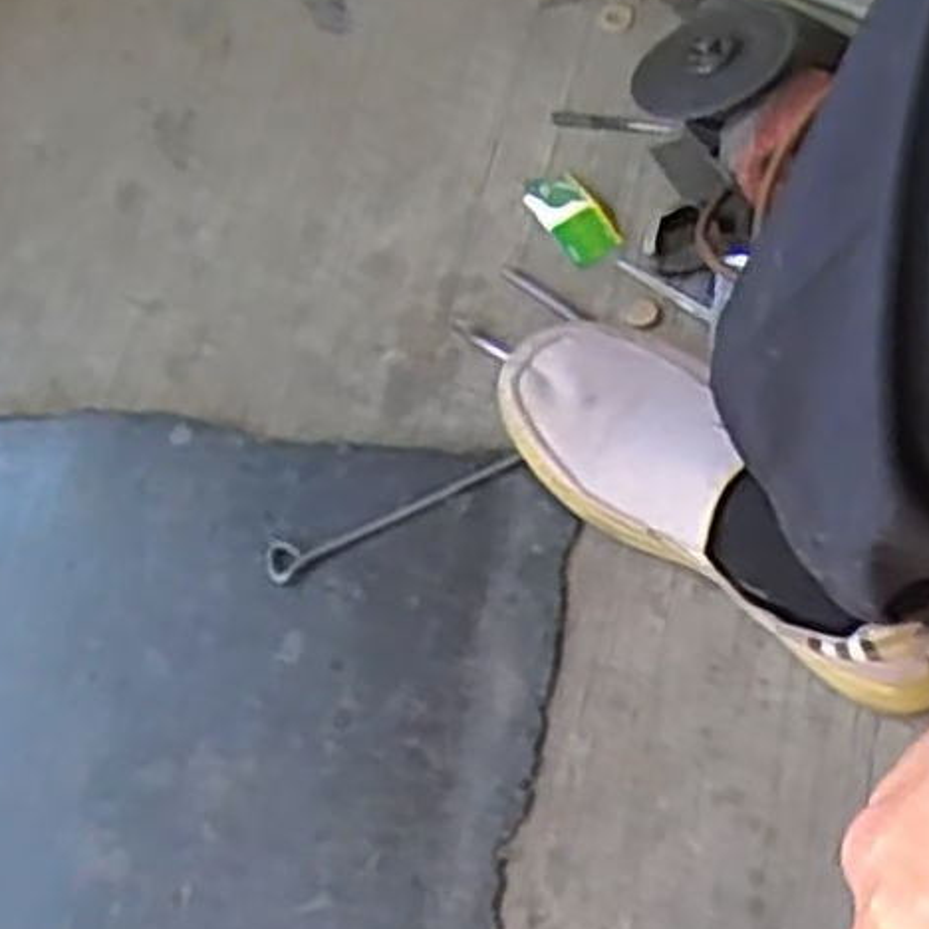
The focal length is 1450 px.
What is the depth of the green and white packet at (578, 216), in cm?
83.6
